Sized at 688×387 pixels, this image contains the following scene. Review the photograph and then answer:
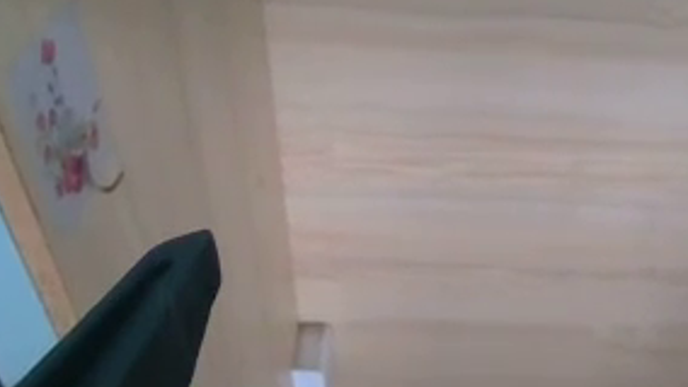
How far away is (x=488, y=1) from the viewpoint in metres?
0.787

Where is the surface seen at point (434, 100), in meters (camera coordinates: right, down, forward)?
(0.096, -0.093, 0.858)

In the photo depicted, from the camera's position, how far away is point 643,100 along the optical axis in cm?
84.0

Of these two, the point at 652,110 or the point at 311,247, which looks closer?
the point at 652,110

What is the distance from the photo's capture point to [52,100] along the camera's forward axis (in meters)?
0.326

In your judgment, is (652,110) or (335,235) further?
(335,235)

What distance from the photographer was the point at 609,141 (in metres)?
0.877

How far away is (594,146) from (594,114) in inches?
1.63

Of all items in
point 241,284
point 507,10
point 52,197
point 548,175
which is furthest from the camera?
point 548,175

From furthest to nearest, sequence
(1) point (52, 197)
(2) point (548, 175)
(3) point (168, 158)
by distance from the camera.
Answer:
1. (2) point (548, 175)
2. (3) point (168, 158)
3. (1) point (52, 197)

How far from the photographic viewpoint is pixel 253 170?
0.751m

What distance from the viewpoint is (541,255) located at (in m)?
0.989

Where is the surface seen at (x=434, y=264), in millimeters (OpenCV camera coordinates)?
(113, 90, 1008)

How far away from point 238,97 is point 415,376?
599 millimetres

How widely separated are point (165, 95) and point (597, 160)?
1.830 feet

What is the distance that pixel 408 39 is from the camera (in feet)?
2.682

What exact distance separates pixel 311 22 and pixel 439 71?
13.2cm

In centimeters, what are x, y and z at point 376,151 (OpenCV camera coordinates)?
(3.8, -4.3, 90.4)

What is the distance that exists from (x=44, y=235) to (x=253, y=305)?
457 millimetres

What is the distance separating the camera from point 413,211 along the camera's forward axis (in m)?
0.956

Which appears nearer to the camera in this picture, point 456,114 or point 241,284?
point 241,284

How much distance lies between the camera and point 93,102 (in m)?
0.368

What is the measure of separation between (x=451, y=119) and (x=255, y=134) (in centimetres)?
22.0
